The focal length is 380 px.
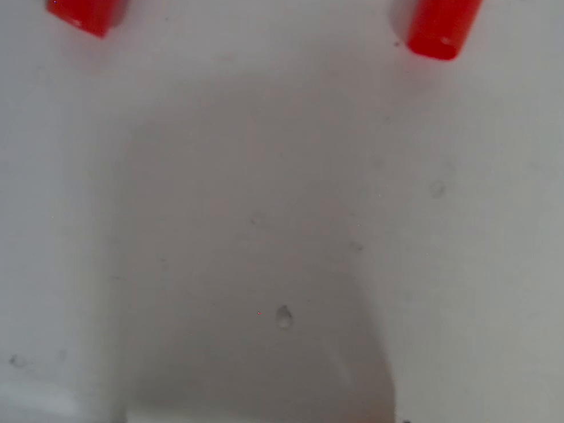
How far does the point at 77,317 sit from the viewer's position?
8.5 cm

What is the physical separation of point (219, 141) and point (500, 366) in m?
0.085

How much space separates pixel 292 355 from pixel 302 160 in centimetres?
4.3

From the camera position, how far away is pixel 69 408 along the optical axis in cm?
8.8

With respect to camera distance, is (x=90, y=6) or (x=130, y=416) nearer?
(x=90, y=6)

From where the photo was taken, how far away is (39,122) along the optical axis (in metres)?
0.077

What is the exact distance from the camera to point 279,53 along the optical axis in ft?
0.263

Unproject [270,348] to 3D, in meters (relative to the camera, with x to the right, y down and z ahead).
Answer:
(-0.003, 0.031, 0.091)

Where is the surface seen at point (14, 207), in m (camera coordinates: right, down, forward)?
(-0.058, -0.001, 0.079)

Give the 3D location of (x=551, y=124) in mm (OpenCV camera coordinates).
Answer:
(58, -18, 88)

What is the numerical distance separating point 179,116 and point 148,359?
0.053 m

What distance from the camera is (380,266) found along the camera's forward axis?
3.55 inches

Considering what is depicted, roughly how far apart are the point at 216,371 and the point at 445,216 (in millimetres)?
63

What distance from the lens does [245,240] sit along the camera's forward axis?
0.086 meters

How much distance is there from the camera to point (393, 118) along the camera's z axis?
0.277 feet

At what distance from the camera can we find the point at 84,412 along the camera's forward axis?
0.088 meters

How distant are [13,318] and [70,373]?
0.057 ft

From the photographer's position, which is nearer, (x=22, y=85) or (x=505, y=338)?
(x=22, y=85)

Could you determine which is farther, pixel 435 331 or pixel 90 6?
pixel 435 331

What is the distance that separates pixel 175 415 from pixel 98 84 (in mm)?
73

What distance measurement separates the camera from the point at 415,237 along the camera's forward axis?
0.090 metres
